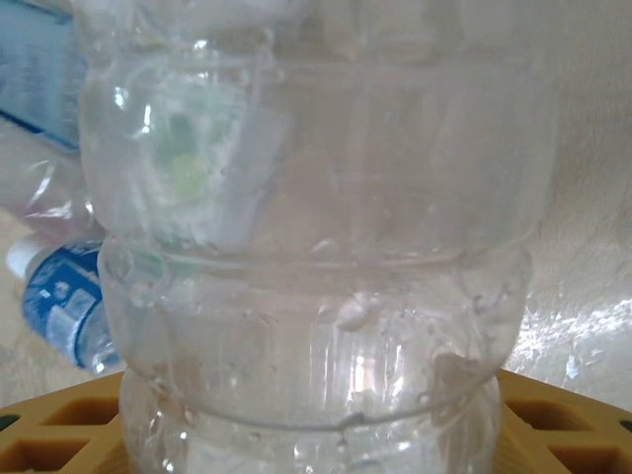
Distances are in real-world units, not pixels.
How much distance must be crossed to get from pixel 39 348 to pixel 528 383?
0.374 metres

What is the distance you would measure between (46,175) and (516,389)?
241 millimetres

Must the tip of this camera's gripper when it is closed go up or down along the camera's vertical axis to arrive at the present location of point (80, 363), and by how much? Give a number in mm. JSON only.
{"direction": "down", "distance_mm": 33}

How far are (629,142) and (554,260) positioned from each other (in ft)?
0.159

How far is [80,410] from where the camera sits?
71 millimetres

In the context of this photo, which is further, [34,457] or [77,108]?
[77,108]

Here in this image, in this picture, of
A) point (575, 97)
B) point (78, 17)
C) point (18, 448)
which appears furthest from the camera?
point (78, 17)

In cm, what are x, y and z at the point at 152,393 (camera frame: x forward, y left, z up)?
(7.3, 3.0, -3.0)

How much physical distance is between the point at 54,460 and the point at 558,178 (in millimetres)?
169

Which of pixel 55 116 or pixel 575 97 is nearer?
pixel 575 97

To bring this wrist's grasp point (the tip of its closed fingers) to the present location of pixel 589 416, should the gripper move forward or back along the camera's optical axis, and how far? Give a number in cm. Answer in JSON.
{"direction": "back", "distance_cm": 2.9}

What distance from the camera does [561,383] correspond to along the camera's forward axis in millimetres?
159

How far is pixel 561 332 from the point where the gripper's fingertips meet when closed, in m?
0.117

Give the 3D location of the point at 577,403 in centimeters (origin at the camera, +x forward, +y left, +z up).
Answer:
(6.9, -4.7, -3.0)

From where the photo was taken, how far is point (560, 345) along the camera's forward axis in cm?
15.7

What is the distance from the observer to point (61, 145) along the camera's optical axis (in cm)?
19.7

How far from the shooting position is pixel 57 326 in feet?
0.640

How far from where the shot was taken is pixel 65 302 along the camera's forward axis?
194mm

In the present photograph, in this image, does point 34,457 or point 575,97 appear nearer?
point 34,457

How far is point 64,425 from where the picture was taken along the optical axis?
6.7cm

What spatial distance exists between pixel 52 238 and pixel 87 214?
26 millimetres

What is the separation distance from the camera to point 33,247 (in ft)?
0.753

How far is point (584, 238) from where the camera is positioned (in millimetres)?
147

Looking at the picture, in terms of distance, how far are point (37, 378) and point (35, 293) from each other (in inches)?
7.30

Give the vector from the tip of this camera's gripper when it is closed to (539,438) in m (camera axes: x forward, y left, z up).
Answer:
(-0.035, -0.034, 0.003)

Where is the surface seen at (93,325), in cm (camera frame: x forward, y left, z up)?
(19.5, 11.1, -4.6)

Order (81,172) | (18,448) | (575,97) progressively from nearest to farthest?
(18,448), (575,97), (81,172)
